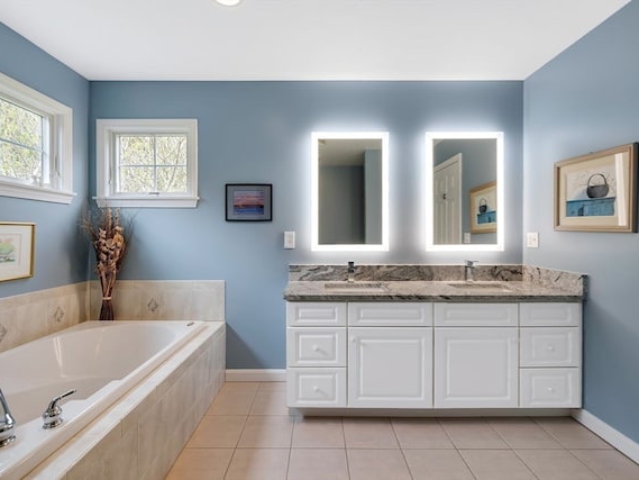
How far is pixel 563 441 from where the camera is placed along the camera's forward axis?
194 cm

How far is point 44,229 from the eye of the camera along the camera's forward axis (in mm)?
2235

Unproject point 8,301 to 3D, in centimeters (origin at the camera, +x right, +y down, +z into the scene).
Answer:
(-178, 35, 196)

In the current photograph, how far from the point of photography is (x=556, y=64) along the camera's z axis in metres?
2.28

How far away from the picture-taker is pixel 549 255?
2361 mm

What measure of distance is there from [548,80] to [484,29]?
716 millimetres

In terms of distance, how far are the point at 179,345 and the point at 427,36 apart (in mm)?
2380

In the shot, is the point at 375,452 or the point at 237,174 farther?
the point at 237,174

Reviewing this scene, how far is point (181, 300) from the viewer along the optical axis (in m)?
2.67

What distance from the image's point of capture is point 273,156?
2.66 metres

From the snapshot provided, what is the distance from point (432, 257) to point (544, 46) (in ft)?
5.05

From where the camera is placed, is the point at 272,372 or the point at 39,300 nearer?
the point at 39,300

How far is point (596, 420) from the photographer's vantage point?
1.99m

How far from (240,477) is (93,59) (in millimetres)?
2730

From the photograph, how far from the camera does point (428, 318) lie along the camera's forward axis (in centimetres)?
208

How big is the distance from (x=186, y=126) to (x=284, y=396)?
215 centimetres

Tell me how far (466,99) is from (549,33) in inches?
26.4

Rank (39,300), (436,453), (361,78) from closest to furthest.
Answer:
(436,453)
(39,300)
(361,78)

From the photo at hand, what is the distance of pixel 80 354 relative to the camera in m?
2.24

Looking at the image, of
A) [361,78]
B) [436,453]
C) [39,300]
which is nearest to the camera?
[436,453]

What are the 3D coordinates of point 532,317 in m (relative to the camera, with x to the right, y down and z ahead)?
(1.29, 0.47, 2.08)

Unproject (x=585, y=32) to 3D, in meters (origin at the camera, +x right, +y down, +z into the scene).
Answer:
(1.56, -1.22, 2.02)

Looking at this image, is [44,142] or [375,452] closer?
[375,452]
